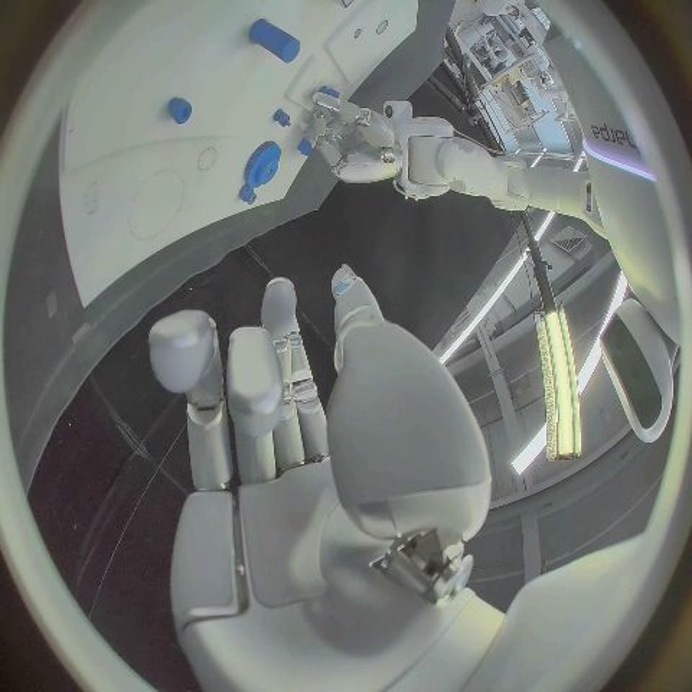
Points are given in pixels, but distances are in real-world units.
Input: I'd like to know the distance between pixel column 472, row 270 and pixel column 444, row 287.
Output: 0.25 m
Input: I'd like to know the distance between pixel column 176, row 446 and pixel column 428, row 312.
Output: 1.46 m
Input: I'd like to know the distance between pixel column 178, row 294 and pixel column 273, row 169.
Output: 0.53 m
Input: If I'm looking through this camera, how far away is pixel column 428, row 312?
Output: 1.23 m
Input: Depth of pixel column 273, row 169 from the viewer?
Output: 0.23 m
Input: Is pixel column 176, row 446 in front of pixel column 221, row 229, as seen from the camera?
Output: No
